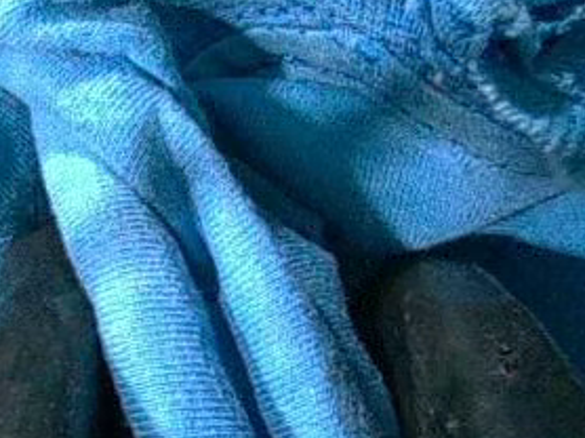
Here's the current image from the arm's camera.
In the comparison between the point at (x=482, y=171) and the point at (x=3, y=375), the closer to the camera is the point at (x=3, y=375).
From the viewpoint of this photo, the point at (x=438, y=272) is 0.08 meters away.
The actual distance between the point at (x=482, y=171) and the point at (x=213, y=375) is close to 0.03 meters.
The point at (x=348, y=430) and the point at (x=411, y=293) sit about 0.02 meters from each other.
